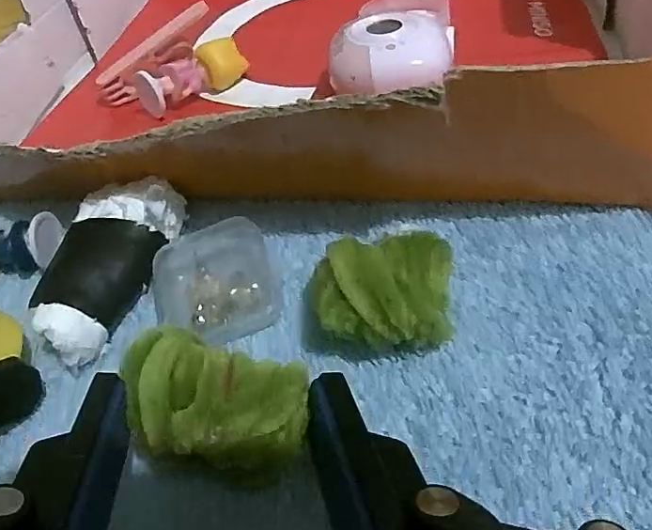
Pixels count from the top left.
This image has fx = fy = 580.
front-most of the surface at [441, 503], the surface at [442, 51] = The surface at [441, 503]
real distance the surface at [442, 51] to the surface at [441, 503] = 159mm
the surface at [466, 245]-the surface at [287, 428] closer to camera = The surface at [287, 428]
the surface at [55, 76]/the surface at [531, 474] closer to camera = The surface at [531, 474]
